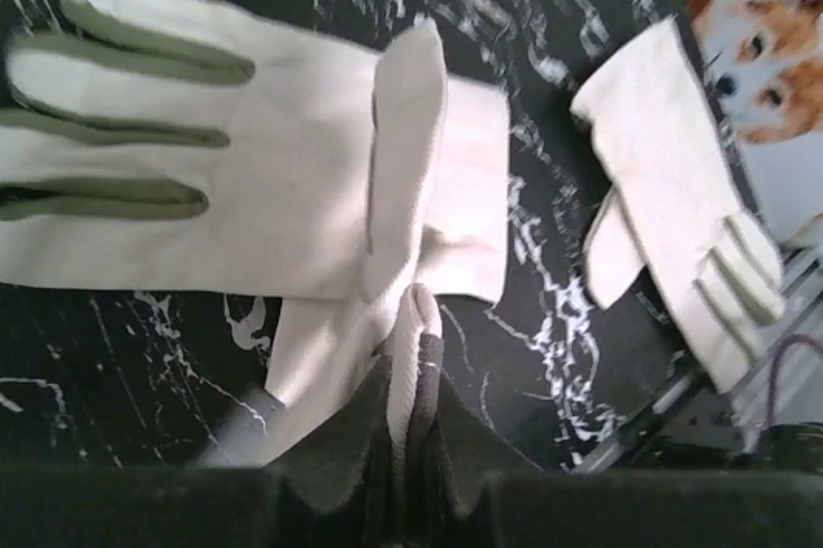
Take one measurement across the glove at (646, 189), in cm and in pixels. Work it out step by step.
True size ≈ 25.1 cm
Edges: (594, 74), (735, 383)
Size in the image = √((735 - 594)² + (383 - 74)²) = 340 px
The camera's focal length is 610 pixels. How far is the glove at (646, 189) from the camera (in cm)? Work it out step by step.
Distance = focal length · true size / size in the image = 610 · 25.1 / 340 = 45.0 cm
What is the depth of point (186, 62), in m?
0.269
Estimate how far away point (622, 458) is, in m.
0.409
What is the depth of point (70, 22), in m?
0.256
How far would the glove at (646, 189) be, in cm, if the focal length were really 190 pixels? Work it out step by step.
Distance = focal length · true size / size in the image = 190 · 25.1 / 340 = 14.0 cm
